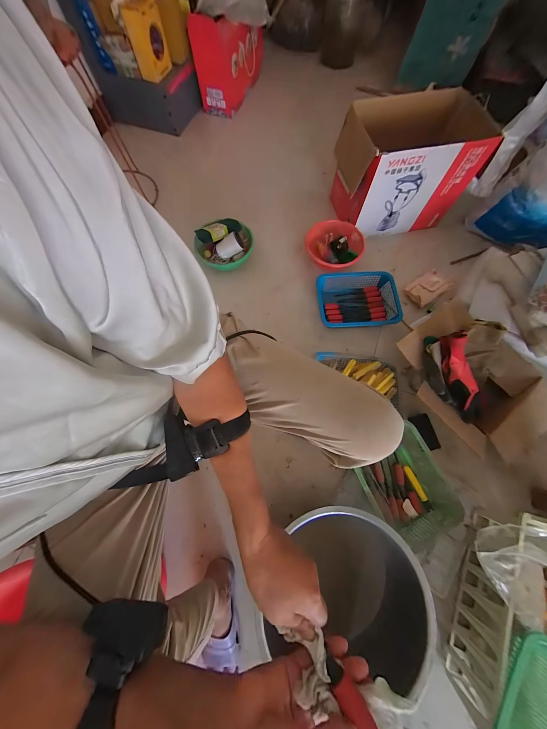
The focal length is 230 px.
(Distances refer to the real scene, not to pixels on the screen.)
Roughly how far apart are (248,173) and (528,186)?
129.1 centimetres

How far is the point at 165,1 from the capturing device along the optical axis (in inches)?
37.46

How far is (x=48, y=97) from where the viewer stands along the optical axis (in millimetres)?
84

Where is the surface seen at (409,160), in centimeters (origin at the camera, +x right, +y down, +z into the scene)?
(43.7, -65.8, 74.4)

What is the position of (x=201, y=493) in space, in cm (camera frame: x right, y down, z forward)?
(-21.3, 38.5, 68.9)

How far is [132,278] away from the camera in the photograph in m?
0.135

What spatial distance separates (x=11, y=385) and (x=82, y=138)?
0.112m

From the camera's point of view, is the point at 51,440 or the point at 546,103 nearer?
the point at 51,440

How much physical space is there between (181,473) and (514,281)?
110.8 cm

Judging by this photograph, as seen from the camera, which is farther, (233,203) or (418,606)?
(233,203)

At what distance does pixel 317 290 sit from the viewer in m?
0.882

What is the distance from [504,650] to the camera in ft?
1.626

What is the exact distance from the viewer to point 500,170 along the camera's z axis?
0.930 m

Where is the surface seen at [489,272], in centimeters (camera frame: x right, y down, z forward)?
(77.1, -32.9, 82.4)

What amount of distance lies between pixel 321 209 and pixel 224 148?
0.749 metres

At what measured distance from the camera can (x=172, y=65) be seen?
1.144 metres

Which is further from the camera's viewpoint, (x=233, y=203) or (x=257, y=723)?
(x=233, y=203)

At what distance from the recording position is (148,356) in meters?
0.194

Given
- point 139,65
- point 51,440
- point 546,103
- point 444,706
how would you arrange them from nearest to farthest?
1. point 51,440
2. point 444,706
3. point 546,103
4. point 139,65

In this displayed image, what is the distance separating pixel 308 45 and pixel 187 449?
8.612 ft

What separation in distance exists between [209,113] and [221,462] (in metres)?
1.894

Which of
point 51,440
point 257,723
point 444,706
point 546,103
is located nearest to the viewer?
point 51,440

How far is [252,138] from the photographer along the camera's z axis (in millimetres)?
1337
